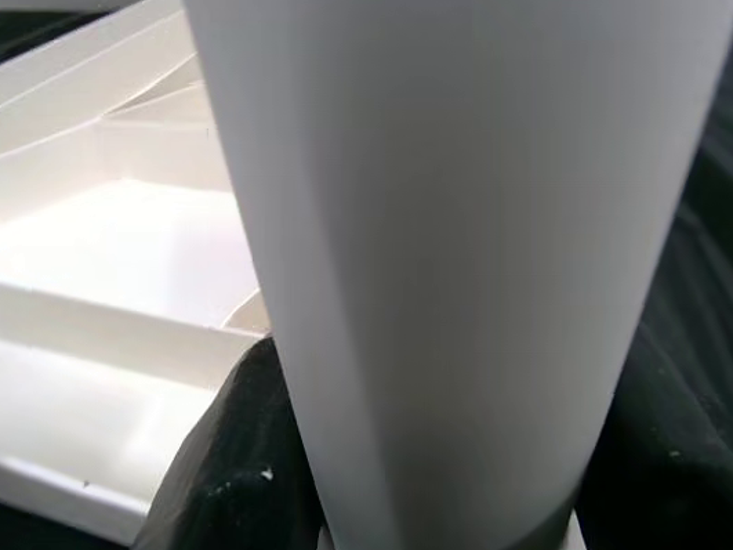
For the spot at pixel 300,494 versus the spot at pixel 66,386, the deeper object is the spot at pixel 66,386.
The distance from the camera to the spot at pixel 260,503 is 6 centimeters.
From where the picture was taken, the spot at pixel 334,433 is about 6 centimeters away.
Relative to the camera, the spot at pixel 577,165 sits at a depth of 5 centimeters.
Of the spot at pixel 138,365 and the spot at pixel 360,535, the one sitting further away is the spot at pixel 138,365.
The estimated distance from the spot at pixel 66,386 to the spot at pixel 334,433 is 17 centimeters.
